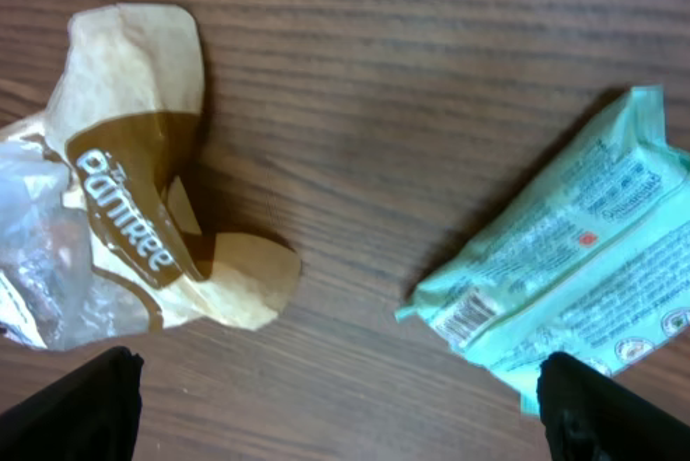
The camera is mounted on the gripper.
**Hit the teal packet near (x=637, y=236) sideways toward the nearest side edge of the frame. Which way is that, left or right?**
right

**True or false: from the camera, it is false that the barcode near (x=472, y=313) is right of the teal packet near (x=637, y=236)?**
true

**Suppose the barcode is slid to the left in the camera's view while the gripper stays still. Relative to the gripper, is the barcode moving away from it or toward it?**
toward it

